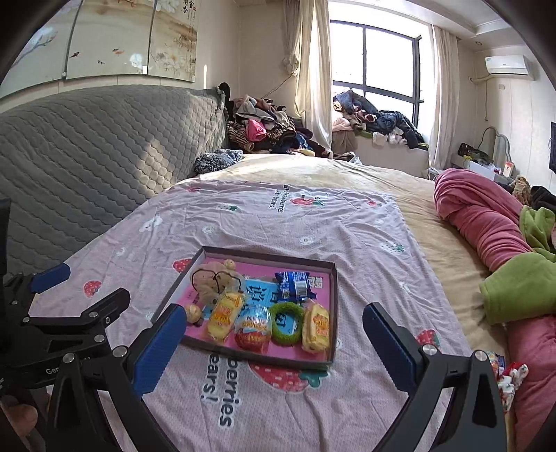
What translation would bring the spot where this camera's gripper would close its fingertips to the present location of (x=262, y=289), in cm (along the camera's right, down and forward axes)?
(-2.7, 5.4, 28.4)

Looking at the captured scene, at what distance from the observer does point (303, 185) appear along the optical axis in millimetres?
933

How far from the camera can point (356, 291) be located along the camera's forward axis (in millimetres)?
397

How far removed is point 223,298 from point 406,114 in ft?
11.983

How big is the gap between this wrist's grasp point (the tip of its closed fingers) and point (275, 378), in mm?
210

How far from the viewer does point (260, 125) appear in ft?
5.327

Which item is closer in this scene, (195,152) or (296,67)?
(195,152)

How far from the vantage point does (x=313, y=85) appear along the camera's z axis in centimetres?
191.6

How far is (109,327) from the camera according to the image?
296 millimetres

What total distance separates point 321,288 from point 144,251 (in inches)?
18.02

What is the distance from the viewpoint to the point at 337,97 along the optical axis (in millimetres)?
2281

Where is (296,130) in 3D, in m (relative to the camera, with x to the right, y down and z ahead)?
(0.214, -1.164, 1.985)

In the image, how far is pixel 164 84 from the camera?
1.016 m

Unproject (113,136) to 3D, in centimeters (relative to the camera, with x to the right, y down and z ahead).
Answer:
(-66.2, -43.5, 59.8)

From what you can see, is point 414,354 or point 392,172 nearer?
point 414,354

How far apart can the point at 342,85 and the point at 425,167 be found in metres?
1.708

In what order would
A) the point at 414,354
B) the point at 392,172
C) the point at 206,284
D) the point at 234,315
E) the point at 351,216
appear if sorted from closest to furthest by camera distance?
1. the point at 414,354
2. the point at 234,315
3. the point at 206,284
4. the point at 351,216
5. the point at 392,172

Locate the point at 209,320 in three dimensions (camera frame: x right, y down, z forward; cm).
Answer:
(-10.8, 12.4, 31.6)

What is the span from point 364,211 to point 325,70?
2209 mm

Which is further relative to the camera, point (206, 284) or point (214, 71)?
point (214, 71)

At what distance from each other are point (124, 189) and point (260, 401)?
889 mm

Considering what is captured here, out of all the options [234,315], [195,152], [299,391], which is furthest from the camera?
[195,152]

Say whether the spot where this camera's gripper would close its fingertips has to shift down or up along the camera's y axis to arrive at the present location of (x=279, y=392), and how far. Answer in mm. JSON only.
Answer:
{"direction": "down", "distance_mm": 170}

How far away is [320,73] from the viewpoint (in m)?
1.844

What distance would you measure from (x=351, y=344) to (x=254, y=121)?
1804 mm

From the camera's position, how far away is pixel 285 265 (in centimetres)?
46.1

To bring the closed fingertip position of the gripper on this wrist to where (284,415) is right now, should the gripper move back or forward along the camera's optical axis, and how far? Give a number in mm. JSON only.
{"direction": "forward", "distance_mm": 82}
